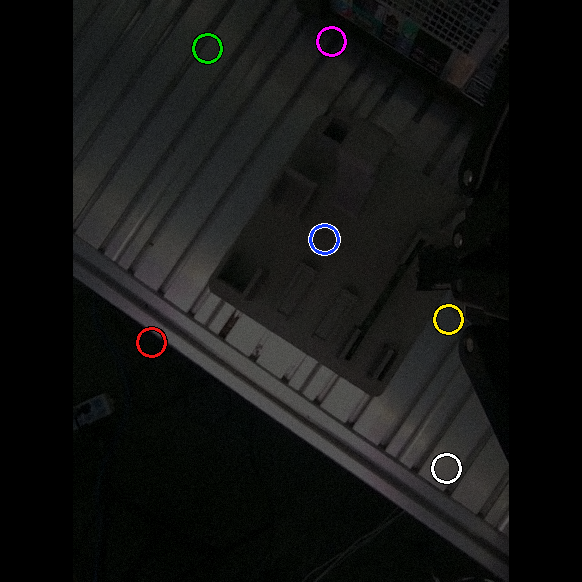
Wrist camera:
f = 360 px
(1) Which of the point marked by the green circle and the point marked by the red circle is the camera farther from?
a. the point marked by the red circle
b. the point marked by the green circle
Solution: a
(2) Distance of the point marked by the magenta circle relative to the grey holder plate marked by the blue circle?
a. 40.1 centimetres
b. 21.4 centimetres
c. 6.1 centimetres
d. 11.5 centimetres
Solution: b
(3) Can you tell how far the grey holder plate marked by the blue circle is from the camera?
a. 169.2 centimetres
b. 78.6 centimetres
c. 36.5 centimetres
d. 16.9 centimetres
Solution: c
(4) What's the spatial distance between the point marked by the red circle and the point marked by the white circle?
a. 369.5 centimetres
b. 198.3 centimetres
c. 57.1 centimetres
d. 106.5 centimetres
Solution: d
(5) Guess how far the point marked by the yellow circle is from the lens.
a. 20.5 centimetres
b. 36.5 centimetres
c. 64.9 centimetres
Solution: b
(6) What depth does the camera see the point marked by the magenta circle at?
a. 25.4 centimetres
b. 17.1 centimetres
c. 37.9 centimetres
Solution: c
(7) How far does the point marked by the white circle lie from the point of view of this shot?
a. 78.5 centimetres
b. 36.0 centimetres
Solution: b
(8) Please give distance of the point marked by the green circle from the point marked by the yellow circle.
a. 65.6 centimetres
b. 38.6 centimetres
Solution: b
